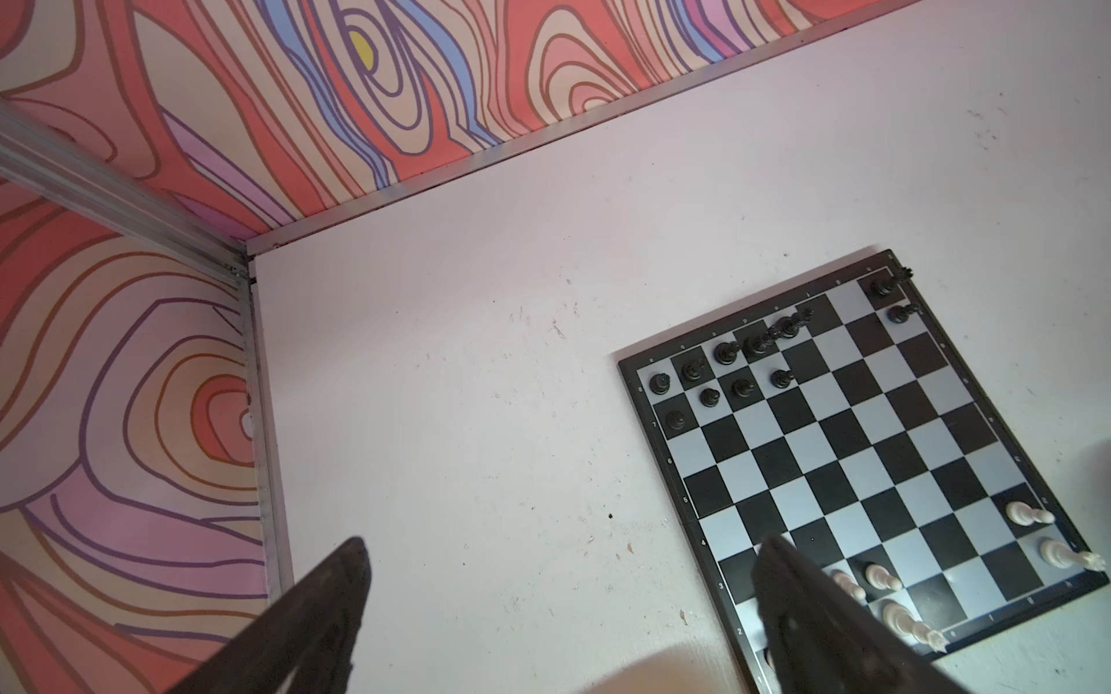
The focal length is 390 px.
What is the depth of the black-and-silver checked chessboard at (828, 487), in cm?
32.6
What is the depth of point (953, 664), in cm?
30.1
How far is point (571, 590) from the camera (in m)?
0.338
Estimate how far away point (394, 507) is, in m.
0.370
